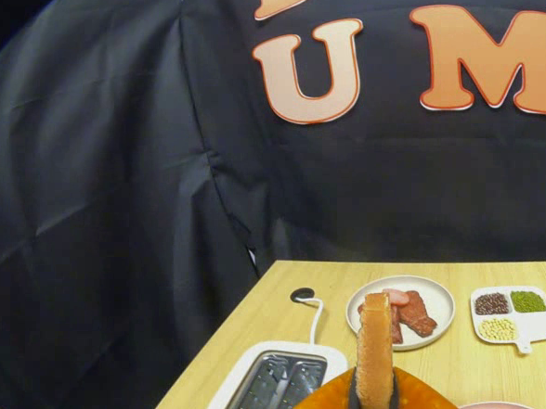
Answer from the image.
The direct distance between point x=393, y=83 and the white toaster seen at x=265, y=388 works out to 69 cm.
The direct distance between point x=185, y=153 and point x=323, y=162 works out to 41 cm.
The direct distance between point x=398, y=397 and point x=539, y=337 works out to 44 cm.
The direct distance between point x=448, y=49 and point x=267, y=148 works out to 58 cm.
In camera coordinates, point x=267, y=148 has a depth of 90 cm.
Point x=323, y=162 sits 80 cm from the camera.
